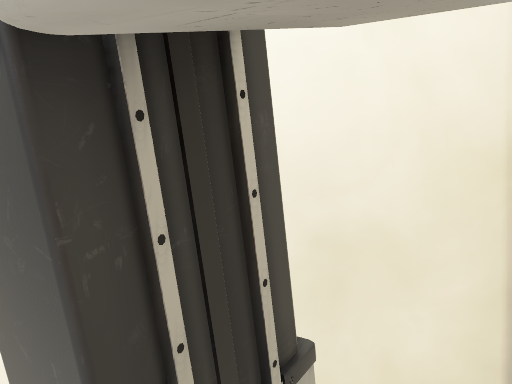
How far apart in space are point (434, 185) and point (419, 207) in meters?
0.062

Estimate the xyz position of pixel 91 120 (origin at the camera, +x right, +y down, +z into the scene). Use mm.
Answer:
(-71, -31, 209)

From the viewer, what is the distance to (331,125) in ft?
3.482

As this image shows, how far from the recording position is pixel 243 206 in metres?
0.298

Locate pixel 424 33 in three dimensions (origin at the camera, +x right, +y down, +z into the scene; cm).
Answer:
(36.4, -34.2, 105.0)

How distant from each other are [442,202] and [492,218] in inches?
5.78

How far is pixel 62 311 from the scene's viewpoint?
0.690ft

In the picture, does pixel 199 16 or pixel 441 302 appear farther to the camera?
pixel 441 302

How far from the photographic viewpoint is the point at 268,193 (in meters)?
0.327

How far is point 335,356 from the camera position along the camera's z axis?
1205mm

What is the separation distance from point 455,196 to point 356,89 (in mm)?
364

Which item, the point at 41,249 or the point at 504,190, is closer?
the point at 41,249

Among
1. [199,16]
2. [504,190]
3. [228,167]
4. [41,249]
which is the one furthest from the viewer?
[504,190]

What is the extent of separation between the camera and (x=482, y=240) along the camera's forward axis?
120.3cm

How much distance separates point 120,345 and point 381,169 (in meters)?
0.953

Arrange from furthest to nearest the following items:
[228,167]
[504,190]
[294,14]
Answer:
[504,190]
[228,167]
[294,14]

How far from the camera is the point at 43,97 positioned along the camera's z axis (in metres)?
0.191

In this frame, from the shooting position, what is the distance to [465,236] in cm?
119.1

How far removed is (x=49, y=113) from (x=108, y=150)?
0.032m

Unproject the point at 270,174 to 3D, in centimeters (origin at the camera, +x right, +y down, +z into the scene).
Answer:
(1.0, -1.2, 32.7)

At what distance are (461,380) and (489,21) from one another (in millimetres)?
907

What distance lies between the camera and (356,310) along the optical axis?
46.65 inches

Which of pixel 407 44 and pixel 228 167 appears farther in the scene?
pixel 407 44
